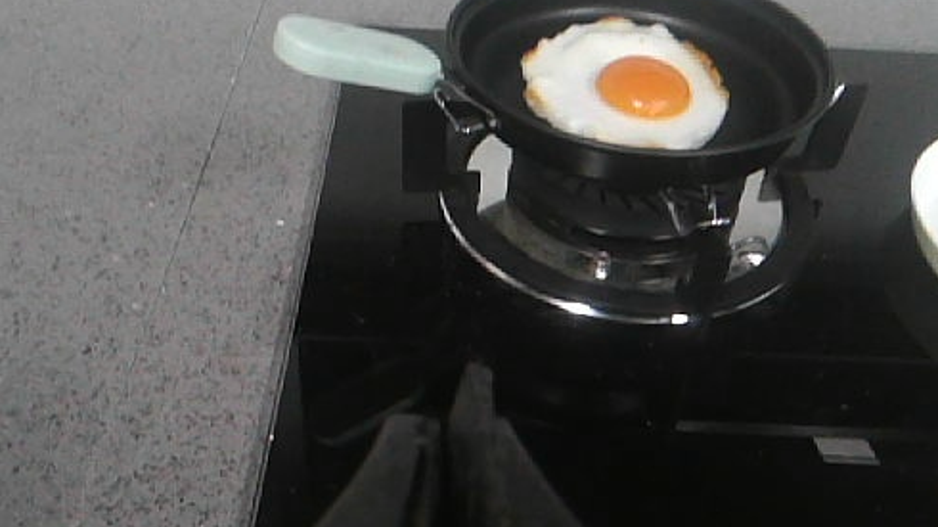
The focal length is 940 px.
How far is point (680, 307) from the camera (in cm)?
39.8
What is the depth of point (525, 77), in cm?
41.8
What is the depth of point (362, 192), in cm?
46.7
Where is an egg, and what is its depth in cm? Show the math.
Pixel: (615, 81)
Endpoints: (524, 70), (727, 93)
Size in the image = √((727 − 524)² + (93 − 70)²) = 204 px
Real size ≈ 8.9 cm
Depth = focal length × real size ÷ size in the image = 940 × 8.9 ÷ 204 = 41.0 cm
